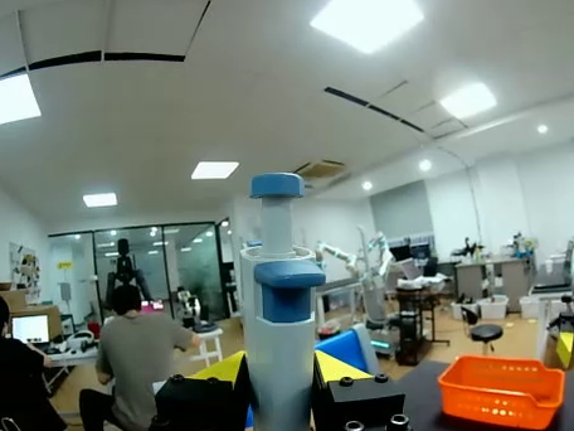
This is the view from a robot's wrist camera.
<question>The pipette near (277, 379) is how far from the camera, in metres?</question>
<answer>0.067 m</answer>
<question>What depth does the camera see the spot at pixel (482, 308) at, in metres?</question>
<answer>2.652 m</answer>
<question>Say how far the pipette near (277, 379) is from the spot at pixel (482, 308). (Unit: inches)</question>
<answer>149.7 in</answer>
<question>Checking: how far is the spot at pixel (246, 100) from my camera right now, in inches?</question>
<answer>90.7 in</answer>
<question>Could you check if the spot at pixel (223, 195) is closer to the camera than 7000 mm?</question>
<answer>yes</answer>
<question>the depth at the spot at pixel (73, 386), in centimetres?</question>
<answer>182.4 cm</answer>
